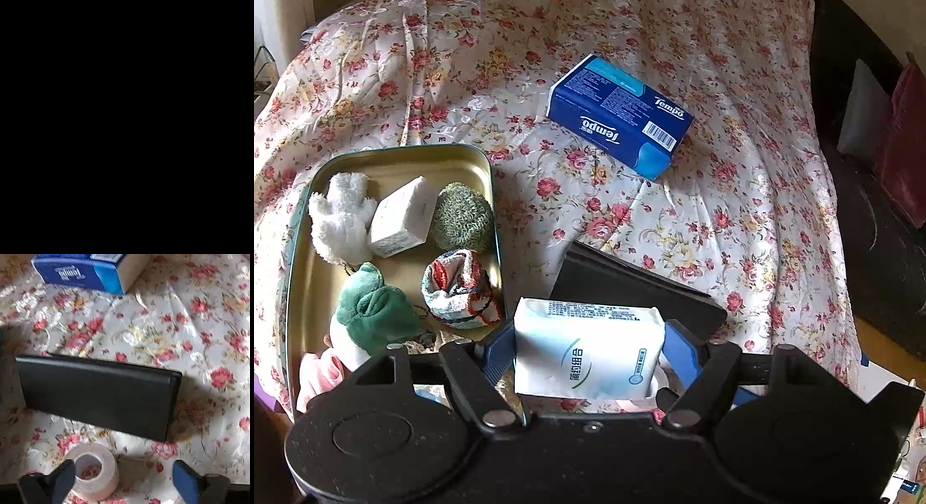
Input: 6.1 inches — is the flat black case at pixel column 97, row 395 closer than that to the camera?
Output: no
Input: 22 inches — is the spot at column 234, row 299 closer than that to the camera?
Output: yes
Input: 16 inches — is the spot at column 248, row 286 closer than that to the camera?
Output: yes
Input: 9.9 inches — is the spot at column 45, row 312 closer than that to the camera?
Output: no
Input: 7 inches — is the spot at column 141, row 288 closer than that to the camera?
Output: no
